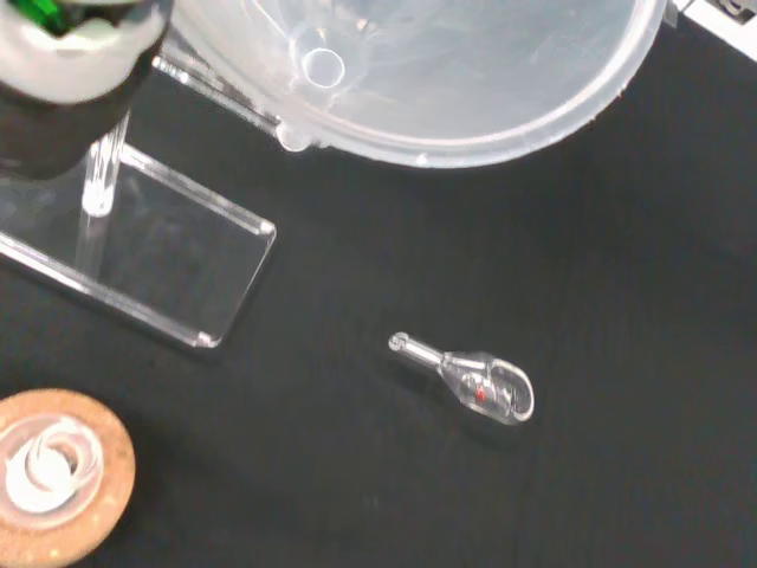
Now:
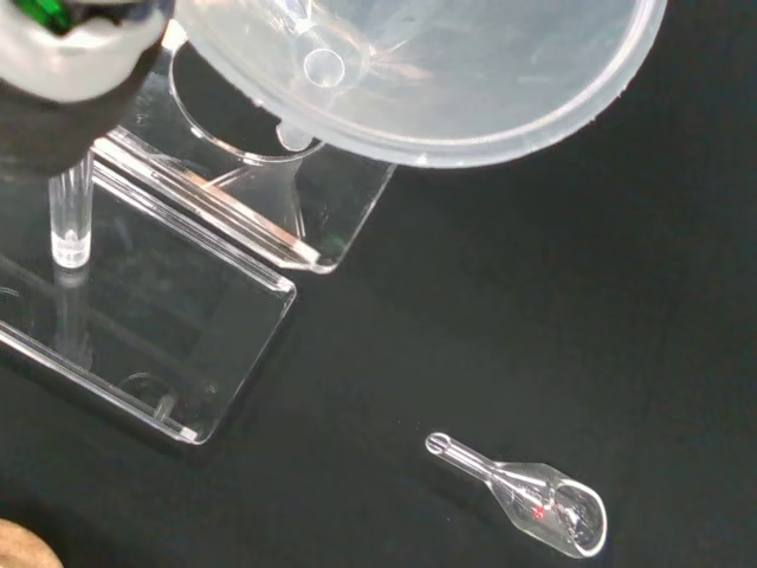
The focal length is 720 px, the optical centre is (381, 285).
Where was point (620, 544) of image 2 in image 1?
[546, 415]
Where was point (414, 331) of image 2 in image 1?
[371, 262]
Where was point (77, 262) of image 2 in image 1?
[102, 210]
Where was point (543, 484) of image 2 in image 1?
[482, 367]
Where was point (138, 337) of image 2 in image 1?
[155, 269]
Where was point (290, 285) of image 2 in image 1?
[270, 227]
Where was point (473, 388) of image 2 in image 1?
[422, 303]
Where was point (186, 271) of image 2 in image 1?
[186, 219]
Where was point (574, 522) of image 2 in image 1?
[508, 396]
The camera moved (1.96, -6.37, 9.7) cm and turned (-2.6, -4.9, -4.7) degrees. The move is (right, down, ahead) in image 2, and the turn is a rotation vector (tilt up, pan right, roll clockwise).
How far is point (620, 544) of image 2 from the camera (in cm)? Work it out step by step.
Match in image 1: (546, 415)
Lens distortion: small
With the camera's turn undone = (546, 415) rotated by (2.6, 4.9, 4.7) degrees = (600, 400)
Disparity in y = 400 − 544 = -144 px
Pixels from centre = 400 − 285 = 115 px
Depth = (focal length × move down − pixels from centre × move ahead) ÷ disparity = (720 × (-6.37) − 115 × 9.7) ÷ (-144) = (-4586.4 − 1115.5) ÷ (-144) = -5701.9 ÷ (-144) = 39.6 cm
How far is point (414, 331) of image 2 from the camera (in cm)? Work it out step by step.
Match in image 1: (371, 262)
Lens distortion: small
With the camera's turn undone = (371, 262) rotated by (2.6, 4.9, 4.7) degrees = (436, 231)
Disparity in y = 231 − 331 = -100 px
Pixels from centre = 231 − 285 = -54 px
Depth = (focal length × move down − pixels from centre × move ahead) ÷ disparity = (720 × (-6.37) − (-54) × 9.7) ÷ (-100) = (-4586.4 − (-523.8)) ÷ (-100) = -4062.6 ÷ (-100) = 40.6 cm
